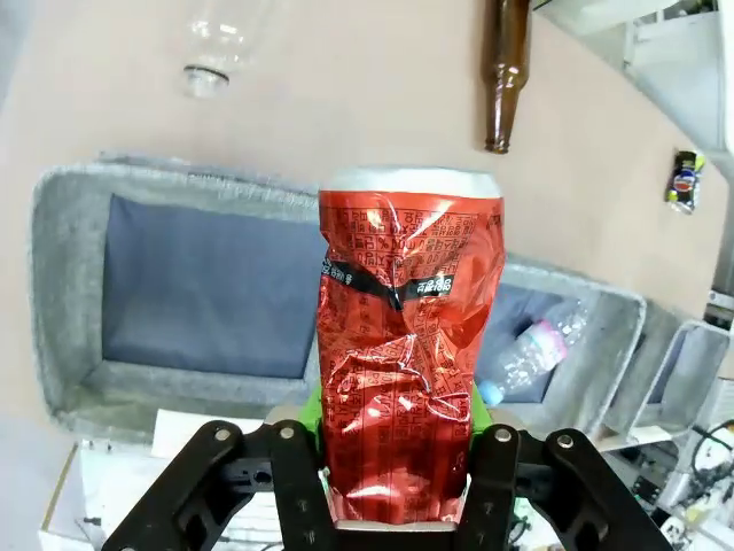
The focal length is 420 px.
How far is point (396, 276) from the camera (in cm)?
9.7
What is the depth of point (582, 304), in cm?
51.0
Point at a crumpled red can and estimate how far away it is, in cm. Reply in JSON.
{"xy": [408, 346], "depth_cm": 10.1}
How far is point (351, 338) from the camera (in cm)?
10.4
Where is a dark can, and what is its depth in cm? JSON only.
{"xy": [686, 181], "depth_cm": 53.6}
